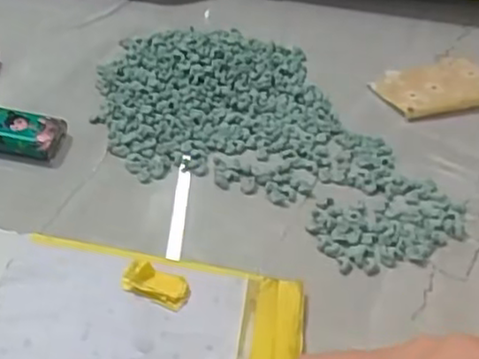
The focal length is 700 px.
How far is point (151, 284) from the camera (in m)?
0.251
